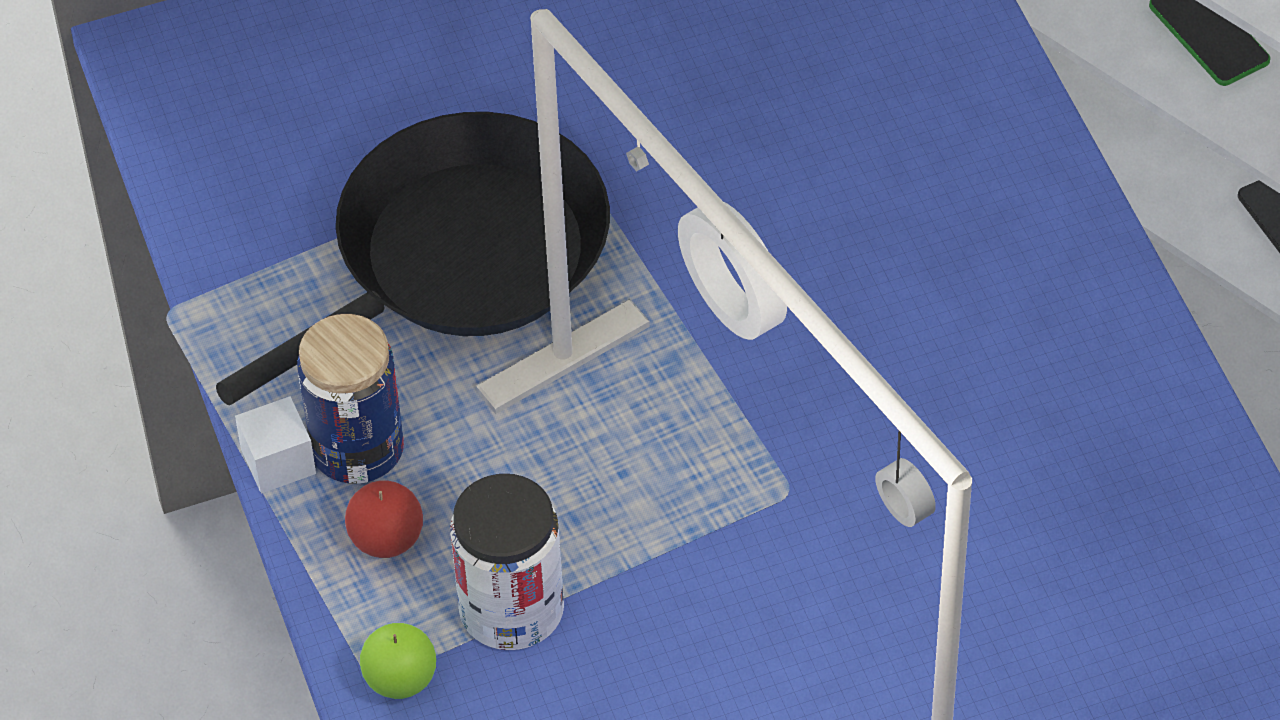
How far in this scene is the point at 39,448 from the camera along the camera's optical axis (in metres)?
4.34

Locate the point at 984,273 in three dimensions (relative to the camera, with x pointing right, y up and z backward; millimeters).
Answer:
(301, 76, -3453)

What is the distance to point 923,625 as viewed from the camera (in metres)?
3.24

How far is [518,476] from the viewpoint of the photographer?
3.16m

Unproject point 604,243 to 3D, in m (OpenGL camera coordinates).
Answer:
(-0.031, 0.101, -3.424)

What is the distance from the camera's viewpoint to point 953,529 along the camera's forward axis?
281.9cm

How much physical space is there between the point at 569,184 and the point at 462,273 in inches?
5.07

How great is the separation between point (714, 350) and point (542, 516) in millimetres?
332

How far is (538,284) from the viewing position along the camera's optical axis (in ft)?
11.32

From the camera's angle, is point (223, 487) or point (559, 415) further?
point (223, 487)

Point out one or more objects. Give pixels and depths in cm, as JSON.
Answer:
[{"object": "nut", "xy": [637, 158], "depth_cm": 299.5}]

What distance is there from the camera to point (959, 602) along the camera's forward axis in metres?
2.90

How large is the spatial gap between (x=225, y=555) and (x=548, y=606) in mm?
1118

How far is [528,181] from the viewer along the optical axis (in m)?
3.52

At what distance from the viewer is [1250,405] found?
4.34 m

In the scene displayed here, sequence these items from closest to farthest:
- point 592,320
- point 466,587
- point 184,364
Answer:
point 466,587 → point 592,320 → point 184,364

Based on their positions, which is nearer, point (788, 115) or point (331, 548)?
point (331, 548)

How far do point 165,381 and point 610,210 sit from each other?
78.0 centimetres
